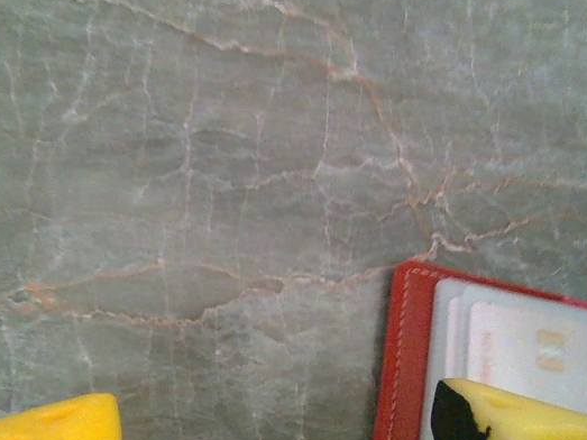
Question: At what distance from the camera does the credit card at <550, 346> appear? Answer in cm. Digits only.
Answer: 13.6

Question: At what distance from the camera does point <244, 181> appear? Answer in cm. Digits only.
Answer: 14.1

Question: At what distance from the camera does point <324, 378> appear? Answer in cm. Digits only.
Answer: 12.9

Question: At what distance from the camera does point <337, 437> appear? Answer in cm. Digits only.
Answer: 12.6

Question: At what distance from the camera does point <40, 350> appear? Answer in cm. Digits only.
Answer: 11.6

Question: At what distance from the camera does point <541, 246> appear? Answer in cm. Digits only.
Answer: 15.7

